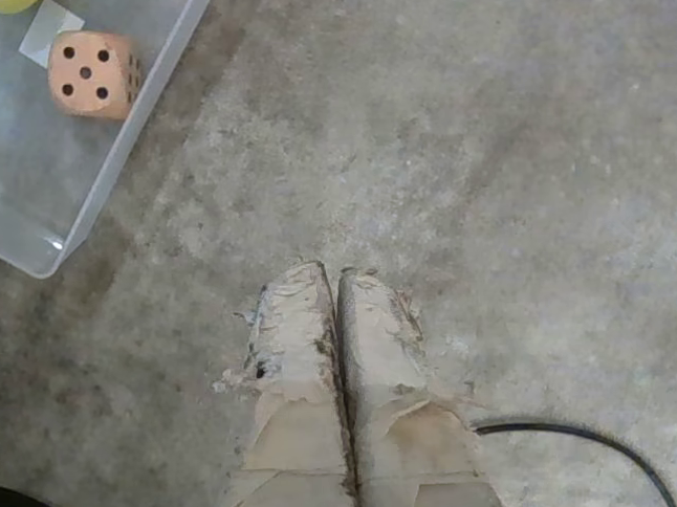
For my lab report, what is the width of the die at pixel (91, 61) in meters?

0.058

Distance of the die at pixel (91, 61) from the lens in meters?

0.420

